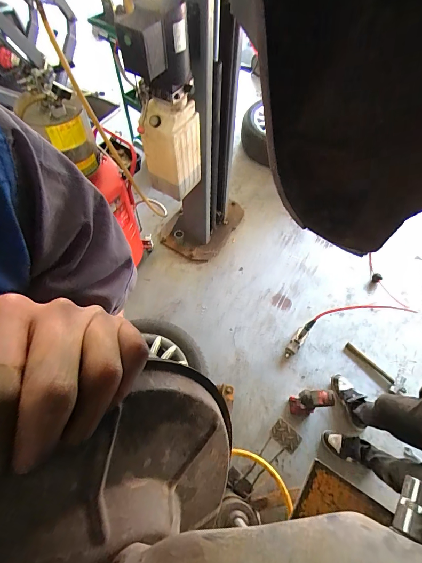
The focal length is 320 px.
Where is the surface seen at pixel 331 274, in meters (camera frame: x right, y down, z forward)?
(0.783, -0.049, 2.042)

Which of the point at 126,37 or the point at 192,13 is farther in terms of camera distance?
the point at 192,13

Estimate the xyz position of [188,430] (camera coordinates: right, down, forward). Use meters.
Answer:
(-0.017, 0.110, 0.239)

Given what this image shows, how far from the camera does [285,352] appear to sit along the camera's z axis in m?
1.799

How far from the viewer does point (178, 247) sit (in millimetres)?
2149

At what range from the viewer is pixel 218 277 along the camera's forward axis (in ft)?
6.780

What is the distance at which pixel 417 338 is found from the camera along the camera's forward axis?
1847 mm

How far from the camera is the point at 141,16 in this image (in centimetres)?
92.6

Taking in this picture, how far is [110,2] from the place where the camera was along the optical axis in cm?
157.3

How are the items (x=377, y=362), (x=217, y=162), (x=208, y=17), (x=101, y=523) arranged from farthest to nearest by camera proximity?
(x=217, y=162) → (x=377, y=362) → (x=208, y=17) → (x=101, y=523)

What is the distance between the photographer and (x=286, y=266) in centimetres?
207.9

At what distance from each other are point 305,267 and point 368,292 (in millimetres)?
422

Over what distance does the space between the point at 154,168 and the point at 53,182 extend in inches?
48.84

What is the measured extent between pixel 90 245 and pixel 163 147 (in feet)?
3.551

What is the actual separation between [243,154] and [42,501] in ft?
9.324

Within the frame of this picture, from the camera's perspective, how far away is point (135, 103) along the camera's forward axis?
2.044 metres

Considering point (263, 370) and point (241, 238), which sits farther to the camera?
point (241, 238)

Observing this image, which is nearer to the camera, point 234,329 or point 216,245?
point 234,329

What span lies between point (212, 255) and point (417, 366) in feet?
4.495

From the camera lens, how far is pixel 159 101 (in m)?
1.139

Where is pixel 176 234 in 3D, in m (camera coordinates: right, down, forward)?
(-0.218, -0.302, 2.028)

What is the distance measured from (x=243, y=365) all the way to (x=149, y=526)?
65.73 inches

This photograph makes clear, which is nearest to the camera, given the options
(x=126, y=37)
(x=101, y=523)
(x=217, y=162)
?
(x=101, y=523)
